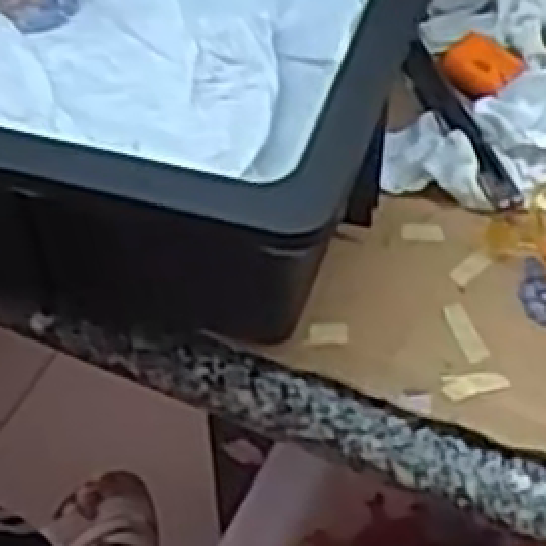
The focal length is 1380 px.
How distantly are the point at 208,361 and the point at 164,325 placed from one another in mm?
22

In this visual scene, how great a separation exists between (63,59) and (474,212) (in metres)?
0.19

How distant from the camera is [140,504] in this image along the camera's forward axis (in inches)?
45.97

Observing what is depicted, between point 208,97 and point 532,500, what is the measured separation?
0.716 ft

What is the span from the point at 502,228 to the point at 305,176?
0.14 metres

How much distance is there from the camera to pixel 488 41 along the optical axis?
0.60 meters

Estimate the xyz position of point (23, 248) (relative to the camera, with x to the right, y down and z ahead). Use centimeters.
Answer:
(-8.7, -0.8, 48.9)

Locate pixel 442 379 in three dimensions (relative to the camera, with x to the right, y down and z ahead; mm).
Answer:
(61, 38, 490)

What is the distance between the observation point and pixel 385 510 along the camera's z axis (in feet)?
2.45

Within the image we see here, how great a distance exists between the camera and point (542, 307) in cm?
50.5

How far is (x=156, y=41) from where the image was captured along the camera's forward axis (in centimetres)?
59.6

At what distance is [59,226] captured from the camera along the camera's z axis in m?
0.46

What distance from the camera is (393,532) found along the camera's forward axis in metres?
0.72

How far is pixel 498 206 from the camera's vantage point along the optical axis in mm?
538

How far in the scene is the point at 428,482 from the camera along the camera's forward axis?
48.0 cm

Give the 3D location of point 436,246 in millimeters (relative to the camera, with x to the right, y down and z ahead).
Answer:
(63, -10, 529)
